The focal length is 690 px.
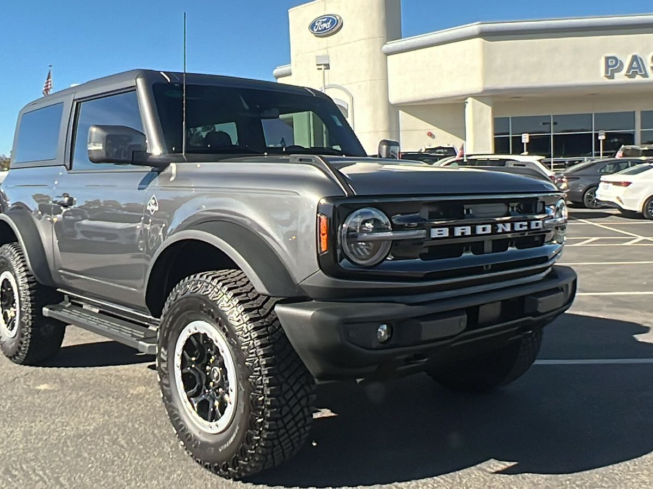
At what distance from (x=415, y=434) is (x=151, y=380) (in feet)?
6.30

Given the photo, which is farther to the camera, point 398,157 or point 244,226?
point 398,157

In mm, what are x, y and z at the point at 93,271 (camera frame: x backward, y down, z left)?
(-4269, 172, 1456)

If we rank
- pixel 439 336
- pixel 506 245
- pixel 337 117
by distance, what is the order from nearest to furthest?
pixel 439 336, pixel 506 245, pixel 337 117

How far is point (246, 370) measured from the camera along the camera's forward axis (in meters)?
2.96

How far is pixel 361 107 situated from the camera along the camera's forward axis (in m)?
37.4

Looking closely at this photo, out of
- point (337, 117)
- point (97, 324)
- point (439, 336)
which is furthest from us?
point (337, 117)

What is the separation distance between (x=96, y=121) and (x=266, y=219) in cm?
208

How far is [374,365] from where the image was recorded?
2.87 meters

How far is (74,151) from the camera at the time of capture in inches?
185

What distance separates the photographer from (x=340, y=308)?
281 cm

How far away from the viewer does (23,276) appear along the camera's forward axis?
4.83 metres

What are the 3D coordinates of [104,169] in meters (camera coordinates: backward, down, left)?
(-4.30, -0.47, 1.40)

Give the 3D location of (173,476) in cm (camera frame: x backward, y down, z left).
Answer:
(-321, 109, 71)

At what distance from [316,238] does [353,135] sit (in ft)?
7.70

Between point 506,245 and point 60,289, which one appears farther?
point 60,289

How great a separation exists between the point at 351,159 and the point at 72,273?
6.65ft

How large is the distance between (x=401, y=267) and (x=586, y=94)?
3241 centimetres

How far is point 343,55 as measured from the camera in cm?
3820

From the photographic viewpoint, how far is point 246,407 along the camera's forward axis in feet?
9.78

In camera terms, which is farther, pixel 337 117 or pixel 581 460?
pixel 337 117

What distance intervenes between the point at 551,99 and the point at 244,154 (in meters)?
31.9

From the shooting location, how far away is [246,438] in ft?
9.88
